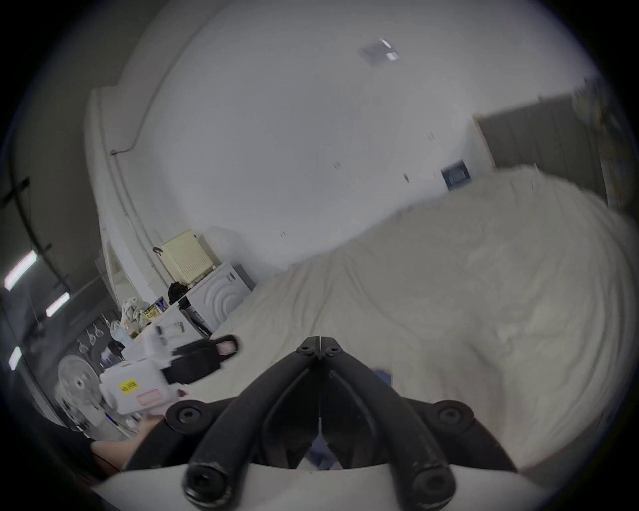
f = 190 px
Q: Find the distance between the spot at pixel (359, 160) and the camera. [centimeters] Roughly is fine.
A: 105 cm.
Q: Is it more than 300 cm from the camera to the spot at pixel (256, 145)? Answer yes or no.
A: No.
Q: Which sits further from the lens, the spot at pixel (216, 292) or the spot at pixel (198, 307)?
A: The spot at pixel (216, 292).
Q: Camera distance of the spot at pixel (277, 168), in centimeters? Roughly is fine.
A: 122 cm.
